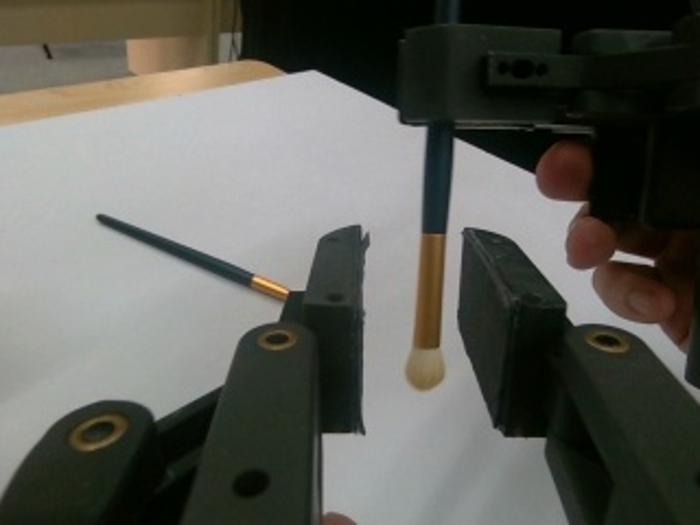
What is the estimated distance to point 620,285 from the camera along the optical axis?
0.553 ft

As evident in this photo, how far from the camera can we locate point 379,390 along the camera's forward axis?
0.241 metres

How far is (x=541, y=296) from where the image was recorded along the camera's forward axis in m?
0.079

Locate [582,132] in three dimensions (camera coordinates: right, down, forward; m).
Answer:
(0.076, -0.042, 0.151)

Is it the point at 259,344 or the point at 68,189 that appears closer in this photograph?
the point at 259,344

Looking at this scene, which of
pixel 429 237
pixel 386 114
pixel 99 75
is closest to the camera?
pixel 429 237

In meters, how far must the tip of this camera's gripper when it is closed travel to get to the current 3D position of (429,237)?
0.014

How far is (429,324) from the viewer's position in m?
0.139

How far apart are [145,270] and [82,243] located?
43 mm

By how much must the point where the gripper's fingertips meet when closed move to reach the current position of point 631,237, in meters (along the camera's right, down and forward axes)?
(0.090, -0.011, 0.059)

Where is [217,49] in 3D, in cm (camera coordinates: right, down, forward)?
(-49.3, -79.7, 178.4)

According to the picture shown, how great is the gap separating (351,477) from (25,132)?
34.8 cm

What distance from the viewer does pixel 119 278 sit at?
0.873 feet

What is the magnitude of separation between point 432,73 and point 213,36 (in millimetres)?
1885

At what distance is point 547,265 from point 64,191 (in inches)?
13.58

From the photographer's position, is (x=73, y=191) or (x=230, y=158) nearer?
(x=73, y=191)

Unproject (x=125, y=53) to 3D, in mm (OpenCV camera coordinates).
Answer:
(-1073, -1002, 2297)

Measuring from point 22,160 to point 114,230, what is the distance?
0.103 metres

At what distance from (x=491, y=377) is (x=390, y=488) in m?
0.138

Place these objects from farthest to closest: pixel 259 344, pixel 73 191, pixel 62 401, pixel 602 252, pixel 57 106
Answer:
pixel 57 106 → pixel 73 191 → pixel 62 401 → pixel 602 252 → pixel 259 344

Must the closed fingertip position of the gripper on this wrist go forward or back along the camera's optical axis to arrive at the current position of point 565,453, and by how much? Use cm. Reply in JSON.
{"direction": "back", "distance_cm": 3.7}

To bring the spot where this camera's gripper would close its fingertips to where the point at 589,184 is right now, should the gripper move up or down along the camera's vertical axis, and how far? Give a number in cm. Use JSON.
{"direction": "up", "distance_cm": 2.8}

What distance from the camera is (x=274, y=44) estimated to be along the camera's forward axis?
143.5 centimetres

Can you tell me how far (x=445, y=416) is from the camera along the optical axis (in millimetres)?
236

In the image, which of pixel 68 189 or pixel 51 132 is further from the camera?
pixel 51 132

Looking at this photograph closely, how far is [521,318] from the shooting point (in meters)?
0.077

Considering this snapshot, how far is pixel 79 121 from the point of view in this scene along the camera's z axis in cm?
39.0
